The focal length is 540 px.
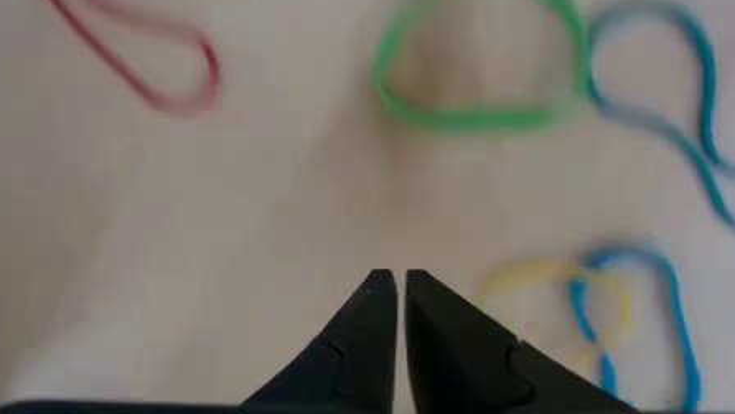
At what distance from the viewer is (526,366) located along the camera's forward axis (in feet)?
0.22

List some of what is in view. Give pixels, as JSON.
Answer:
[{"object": "green band", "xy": [477, 56]}]

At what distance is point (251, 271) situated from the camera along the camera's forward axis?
17.7 centimetres

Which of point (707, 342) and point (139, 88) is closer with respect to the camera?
point (139, 88)

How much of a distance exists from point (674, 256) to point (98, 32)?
0.646ft

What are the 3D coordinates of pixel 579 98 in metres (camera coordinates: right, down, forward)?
(0.064, -0.033, 0.167)

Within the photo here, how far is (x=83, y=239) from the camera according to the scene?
17.2cm

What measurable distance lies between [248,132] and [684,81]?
0.14 m

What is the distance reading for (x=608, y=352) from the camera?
0.19 m

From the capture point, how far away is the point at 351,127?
0.17m

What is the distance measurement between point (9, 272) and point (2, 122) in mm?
51

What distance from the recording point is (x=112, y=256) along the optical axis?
17.3 cm

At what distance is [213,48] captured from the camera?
0.519ft

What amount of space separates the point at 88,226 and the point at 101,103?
41mm

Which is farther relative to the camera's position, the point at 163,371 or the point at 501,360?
the point at 163,371

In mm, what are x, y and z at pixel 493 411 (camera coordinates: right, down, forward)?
(13, 22, 58)

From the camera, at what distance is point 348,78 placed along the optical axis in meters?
0.16

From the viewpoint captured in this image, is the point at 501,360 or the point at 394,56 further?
the point at 394,56
